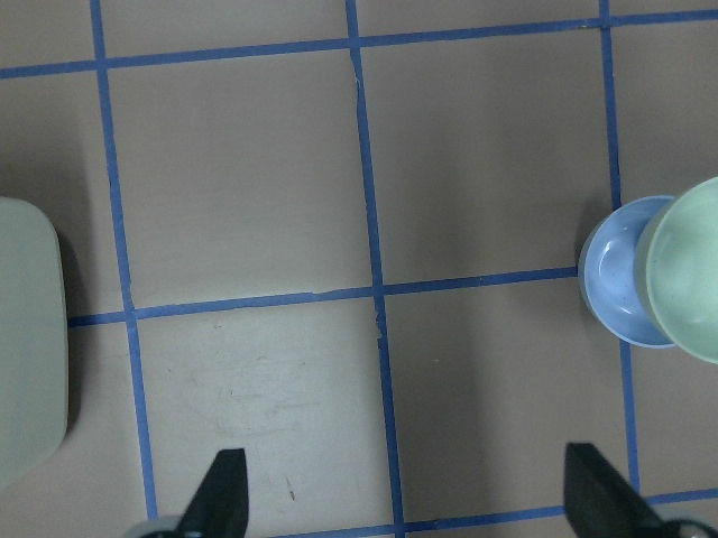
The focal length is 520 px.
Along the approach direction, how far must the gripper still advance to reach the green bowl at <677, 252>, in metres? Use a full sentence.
Counting only the direction the gripper points, the green bowl at <677, 252> is ahead of the jaw tips by 0.325 metres.
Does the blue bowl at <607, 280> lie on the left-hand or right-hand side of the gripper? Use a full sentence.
To line up with the blue bowl at <607, 280>, the gripper must shift right.
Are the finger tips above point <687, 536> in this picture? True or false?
True.
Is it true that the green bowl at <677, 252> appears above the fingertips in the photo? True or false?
True.
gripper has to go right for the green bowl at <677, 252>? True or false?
True.
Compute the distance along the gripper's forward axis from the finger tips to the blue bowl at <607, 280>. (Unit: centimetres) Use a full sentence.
In the gripper's forward direction, the gap from the tips to the blue bowl at <607, 280> measures 34.1 centimetres.
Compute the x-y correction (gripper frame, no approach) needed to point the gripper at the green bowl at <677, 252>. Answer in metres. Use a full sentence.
Aligning the claw with the green bowl at <677, 252> in the tool frame takes 0.274 metres right and 0.038 metres up.
